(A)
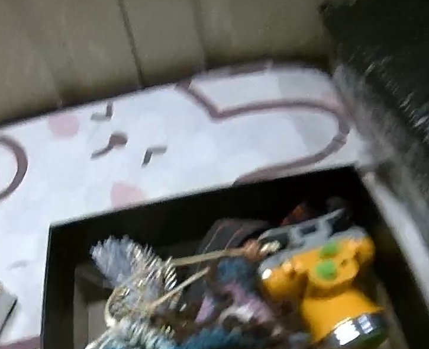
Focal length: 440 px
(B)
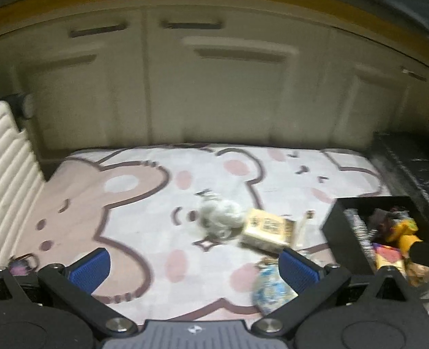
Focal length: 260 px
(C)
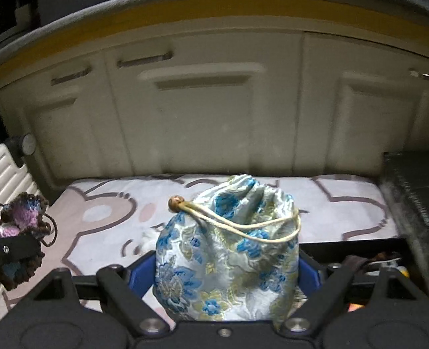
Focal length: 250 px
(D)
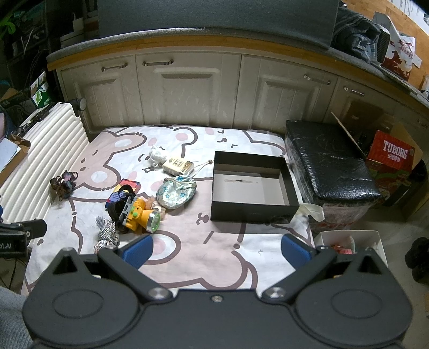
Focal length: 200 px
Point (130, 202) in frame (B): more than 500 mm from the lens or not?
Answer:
no
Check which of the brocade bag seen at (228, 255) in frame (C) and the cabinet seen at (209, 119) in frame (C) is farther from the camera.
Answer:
the cabinet
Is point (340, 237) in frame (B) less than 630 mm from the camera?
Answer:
yes
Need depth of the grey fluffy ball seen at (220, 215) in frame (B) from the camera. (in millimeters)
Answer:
about 347 mm
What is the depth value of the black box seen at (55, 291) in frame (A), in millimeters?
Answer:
about 230 mm
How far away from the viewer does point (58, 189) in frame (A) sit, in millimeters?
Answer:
about 351 mm
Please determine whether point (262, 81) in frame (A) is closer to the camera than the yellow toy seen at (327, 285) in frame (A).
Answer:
no
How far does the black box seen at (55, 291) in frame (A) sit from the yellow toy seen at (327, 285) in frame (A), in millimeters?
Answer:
about 148 mm
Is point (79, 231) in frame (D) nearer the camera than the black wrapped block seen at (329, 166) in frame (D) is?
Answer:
yes
